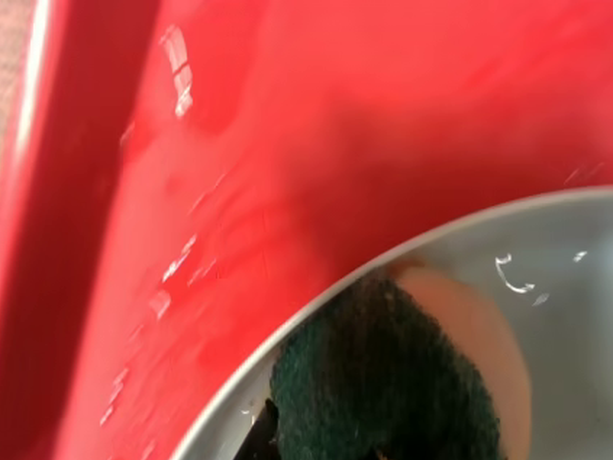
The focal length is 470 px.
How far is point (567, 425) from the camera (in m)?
0.109
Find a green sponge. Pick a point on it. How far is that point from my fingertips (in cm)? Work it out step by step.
Where the fingertips would meet: at (306, 429), depth ≈ 9.5 cm
Green sponge: at (371, 354), depth ≈ 8.5 cm
Forward = object depth - fingertip depth = 8.5 - 9.5 = -1.0 cm
Right of the fingertips ≈ 1.2 cm
Down from the fingertips ≈ -1.7 cm
Total distance = sqrt(forward^2 + right^2 + down^2) = sqrt((-1.0)^2 + 1.2^2 + (-1.7)^2) = 2.3 cm
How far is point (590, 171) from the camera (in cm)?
10.2
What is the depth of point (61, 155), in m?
0.083
